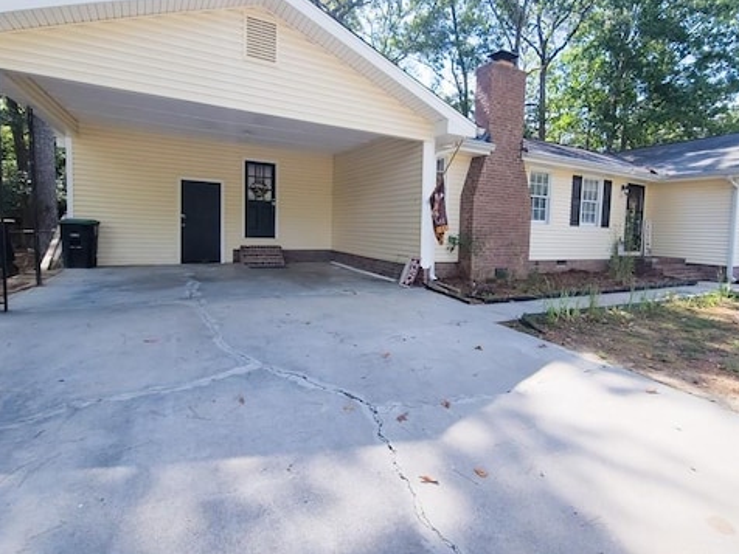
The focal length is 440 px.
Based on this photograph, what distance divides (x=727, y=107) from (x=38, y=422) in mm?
25821

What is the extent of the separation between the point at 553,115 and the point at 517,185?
16.4 meters

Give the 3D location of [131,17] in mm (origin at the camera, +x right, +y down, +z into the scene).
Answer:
(-3285, -3628, 6289)

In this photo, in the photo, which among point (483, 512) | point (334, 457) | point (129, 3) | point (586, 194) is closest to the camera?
point (483, 512)

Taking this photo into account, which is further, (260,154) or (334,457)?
(260,154)

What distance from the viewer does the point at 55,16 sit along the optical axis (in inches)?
229

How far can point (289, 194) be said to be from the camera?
40.7 feet

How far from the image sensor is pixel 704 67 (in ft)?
59.4

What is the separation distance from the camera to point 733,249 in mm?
10602

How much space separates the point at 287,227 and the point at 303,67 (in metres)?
5.69

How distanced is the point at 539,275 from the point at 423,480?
845 cm

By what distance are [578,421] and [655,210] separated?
40.0 feet

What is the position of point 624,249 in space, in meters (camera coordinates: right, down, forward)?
(7.39, -0.82, 11.97)

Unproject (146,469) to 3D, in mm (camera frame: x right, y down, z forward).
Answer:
(-1223, 1064, 2625)

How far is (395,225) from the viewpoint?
9.68 m

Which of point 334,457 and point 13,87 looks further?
point 13,87

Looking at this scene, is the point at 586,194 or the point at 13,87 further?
the point at 586,194

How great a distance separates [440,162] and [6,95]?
755 cm

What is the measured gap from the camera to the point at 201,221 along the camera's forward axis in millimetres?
11593

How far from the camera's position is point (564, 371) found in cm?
421

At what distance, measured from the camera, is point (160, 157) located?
11.0m

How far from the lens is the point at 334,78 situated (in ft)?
24.8

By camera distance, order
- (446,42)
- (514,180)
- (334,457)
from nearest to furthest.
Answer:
(334,457) → (514,180) → (446,42)
